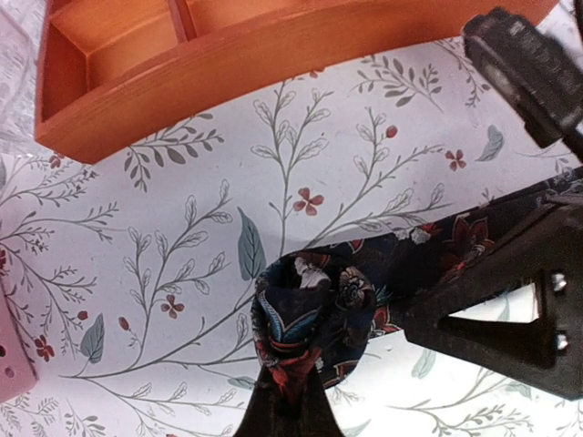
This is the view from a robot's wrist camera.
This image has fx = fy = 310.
Prompt: Based on this photo, what's the distance between the surface at column 394, row 371 and the surface at column 147, row 136, in cm?
Response: 18.3

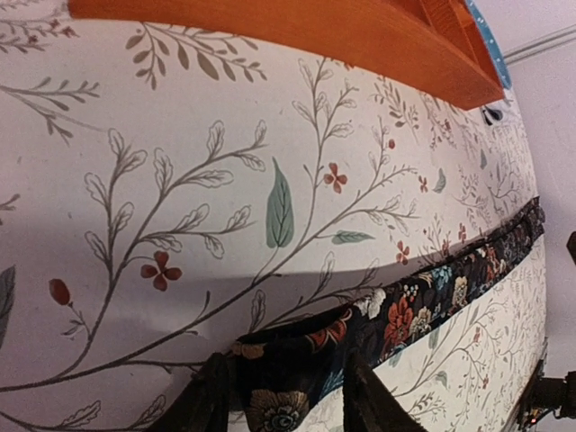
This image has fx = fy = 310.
Prompt: Based on this photo, what's the distance between the surface at column 372, row 221 and the surface at column 325, row 378, in cm?
Response: 8.3

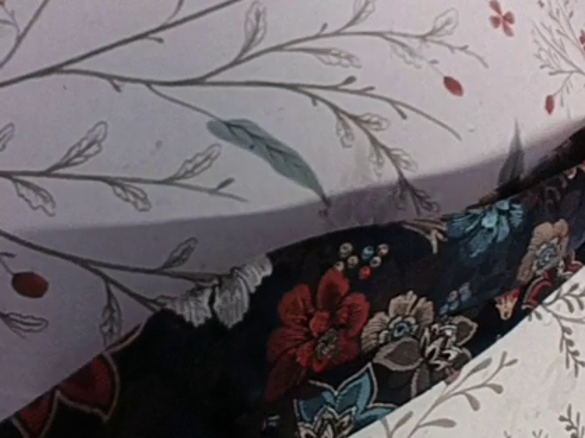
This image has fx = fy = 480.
Prompt: Based on this photo, what's the distance between the surface at column 240, row 421 and the surface at column 143, row 205, in cm?
Response: 5.1

